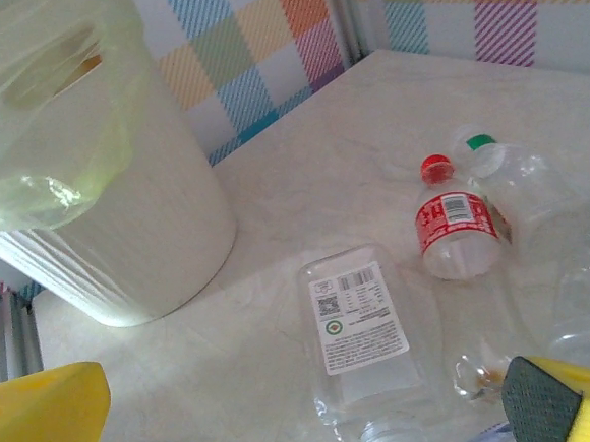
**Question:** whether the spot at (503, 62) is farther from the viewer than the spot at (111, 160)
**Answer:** yes

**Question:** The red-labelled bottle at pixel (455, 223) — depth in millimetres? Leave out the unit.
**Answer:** 311

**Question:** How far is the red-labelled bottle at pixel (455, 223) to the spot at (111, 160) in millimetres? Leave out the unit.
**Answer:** 274

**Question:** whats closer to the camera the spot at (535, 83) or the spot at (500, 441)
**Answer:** spot at (500, 441)

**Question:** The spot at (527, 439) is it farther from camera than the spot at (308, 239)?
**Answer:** no

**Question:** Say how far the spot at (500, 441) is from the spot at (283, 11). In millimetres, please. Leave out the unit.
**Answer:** 676

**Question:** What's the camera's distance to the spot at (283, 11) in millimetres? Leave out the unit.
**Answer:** 682

